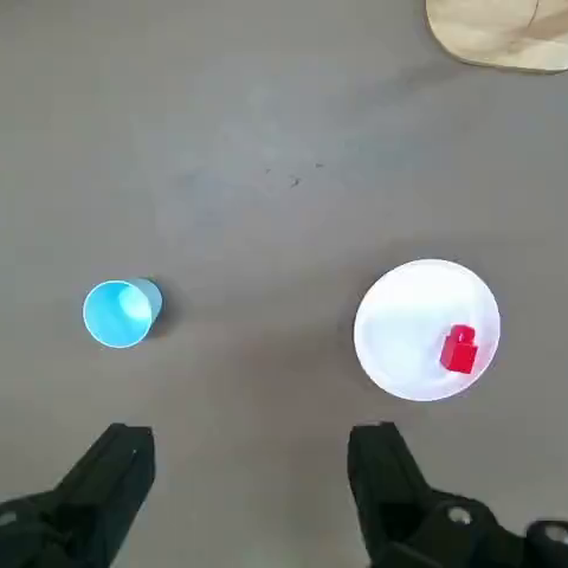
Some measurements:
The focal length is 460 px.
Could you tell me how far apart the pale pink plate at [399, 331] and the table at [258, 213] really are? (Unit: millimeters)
~232 millimeters

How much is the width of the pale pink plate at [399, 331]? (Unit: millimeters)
~186 millimeters

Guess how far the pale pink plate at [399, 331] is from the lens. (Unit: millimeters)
~584 millimeters

